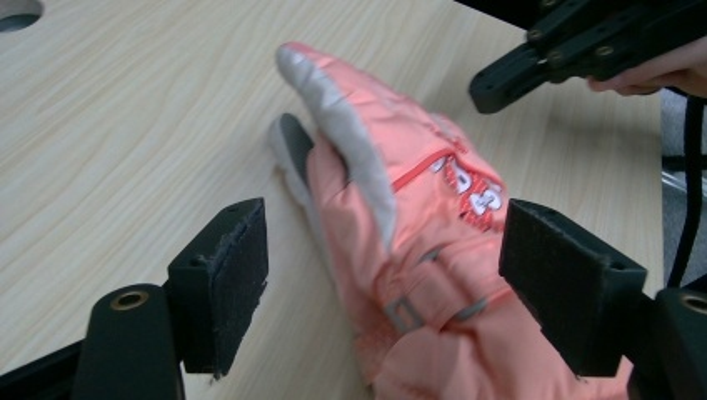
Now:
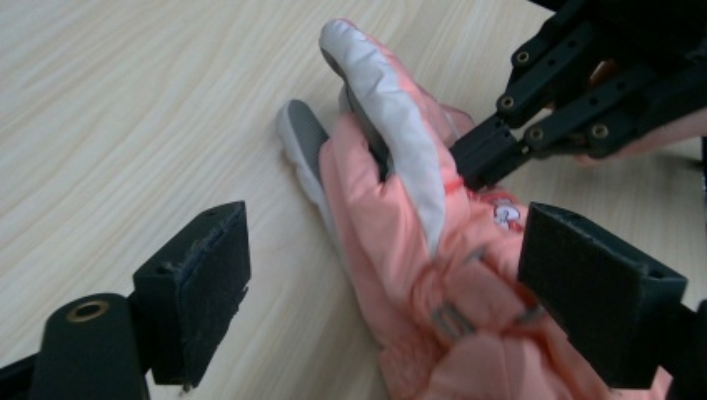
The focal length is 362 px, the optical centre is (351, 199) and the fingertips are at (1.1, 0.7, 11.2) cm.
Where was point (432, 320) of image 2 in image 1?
[391, 313]
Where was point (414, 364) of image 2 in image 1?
[384, 349]
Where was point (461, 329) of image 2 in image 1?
[412, 322]
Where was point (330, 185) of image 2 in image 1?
[314, 188]
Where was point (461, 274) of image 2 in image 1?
[414, 271]
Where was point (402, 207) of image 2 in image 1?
[359, 209]
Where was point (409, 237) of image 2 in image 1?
[367, 237]
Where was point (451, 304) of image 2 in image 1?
[405, 299]
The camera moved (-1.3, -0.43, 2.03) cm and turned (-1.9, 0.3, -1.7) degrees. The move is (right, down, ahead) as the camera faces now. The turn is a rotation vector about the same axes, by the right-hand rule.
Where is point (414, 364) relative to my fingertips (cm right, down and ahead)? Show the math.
In image 1: (384, 349)
Lens distortion: small
With the camera's turn undone = (384, 349) rotated by (1.9, -0.3, 1.7) degrees = (377, 336)
Parallax in x = 377 - 414 = -37 px
Pixels from centre = 377 - 351 = 26 px
Depth = (focal length * move right - pixels from centre * move ahead) / parallax = (362 * (-1.3) - 26 * 2.03) / (-37) = (-470.6 - 52.78) / (-37) = -523.38 / (-37) = 14.1 cm
Right of the camera = (x - centre x) * depth / focal length = (414 - 351) * 14.1 / 362 = 2.5 cm
Down from the camera = (y - centre y) * depth / focal length = (364 - 199) * 14.1 / 362 = 6.4 cm
Offset = (right, down, depth) - fingertips = (2.5, 6.4, 14.1) - (1.1, 0.7, 11.2) = (1.4, 5.7, 2.9) cm
Would the fingertips close on that exact spot? no
